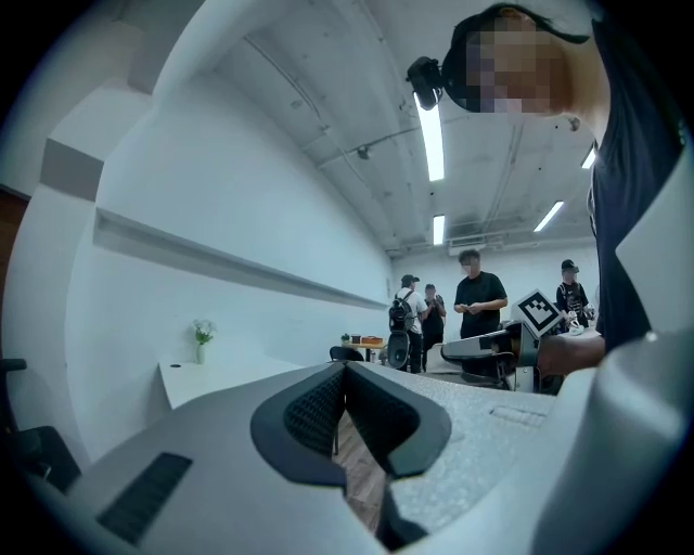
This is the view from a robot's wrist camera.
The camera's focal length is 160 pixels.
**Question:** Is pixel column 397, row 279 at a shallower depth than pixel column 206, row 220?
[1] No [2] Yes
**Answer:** 1

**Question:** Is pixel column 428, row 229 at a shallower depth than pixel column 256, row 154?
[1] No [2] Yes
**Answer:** 1

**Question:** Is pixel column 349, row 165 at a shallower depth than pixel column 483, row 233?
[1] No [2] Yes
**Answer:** 2

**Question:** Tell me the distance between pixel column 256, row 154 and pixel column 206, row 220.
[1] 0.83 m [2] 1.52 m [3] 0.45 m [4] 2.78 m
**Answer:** 1

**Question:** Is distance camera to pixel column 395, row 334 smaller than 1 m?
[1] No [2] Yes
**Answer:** 1

